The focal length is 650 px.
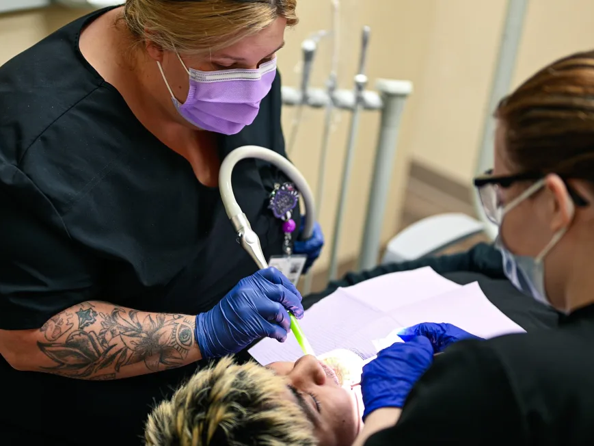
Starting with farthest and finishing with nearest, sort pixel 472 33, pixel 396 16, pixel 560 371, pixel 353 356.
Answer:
pixel 472 33
pixel 396 16
pixel 353 356
pixel 560 371

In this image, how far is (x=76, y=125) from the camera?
118 cm

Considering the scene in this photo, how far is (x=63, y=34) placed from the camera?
1.27m

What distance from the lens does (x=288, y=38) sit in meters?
2.23

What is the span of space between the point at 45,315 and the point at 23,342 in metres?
0.07

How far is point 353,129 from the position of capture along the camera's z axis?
1929 mm

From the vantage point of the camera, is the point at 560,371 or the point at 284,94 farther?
the point at 284,94

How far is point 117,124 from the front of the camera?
1230 mm

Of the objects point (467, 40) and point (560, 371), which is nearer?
point (560, 371)

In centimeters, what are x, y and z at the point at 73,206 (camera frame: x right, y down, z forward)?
(-39, -3, 114)

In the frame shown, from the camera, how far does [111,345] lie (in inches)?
47.0

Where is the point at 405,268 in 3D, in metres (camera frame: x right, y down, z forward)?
(0.29, 0.12, 1.75)

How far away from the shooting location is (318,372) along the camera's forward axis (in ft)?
3.89

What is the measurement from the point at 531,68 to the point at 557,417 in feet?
9.54

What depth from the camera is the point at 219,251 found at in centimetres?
141

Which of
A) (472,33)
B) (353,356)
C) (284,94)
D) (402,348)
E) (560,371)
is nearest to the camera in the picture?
(560,371)

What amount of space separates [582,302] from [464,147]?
3002 mm

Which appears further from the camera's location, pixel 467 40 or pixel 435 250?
pixel 467 40

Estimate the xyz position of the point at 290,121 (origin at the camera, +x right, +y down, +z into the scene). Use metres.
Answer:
(-0.02, -0.38, 2.44)

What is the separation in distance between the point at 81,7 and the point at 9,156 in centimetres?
67

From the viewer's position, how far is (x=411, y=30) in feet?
9.04

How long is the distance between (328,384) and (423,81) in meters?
2.78

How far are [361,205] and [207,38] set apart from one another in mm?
2055
